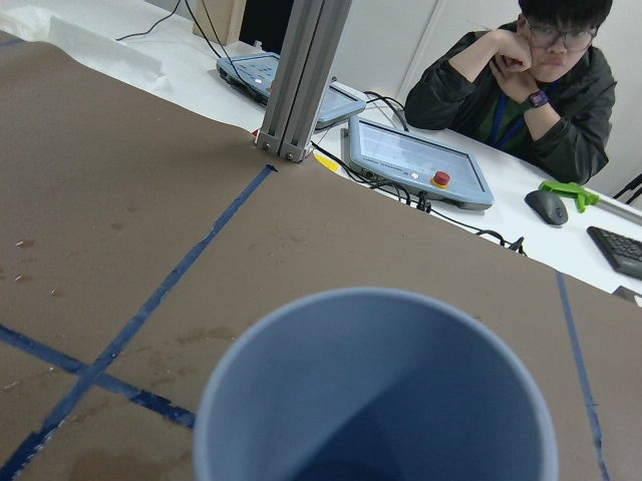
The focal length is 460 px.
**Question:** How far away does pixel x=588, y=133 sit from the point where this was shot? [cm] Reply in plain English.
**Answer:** About 115.1 cm.

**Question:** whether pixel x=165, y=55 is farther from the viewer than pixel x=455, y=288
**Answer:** yes

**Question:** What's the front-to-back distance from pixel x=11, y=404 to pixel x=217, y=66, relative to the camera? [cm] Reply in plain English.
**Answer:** My estimate is 75.3 cm.

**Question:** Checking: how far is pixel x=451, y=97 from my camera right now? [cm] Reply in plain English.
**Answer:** Approximately 110.2 cm.

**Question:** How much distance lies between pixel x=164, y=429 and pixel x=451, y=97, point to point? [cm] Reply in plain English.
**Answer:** I'd say 101.5 cm.

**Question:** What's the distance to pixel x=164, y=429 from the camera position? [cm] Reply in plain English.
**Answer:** I'd estimate 29.2 cm.

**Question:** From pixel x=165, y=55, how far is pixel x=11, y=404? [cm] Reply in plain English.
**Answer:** Looks like 90.1 cm.

